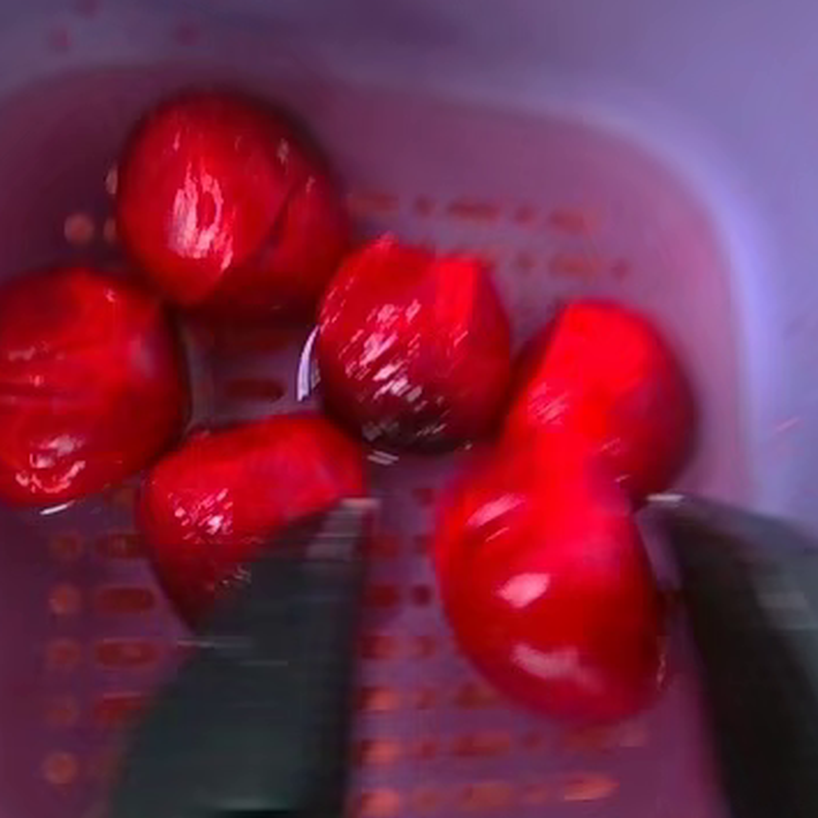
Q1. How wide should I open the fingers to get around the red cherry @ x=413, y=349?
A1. 25 millimeters or so.

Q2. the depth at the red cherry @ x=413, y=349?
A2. About 114 millimeters.

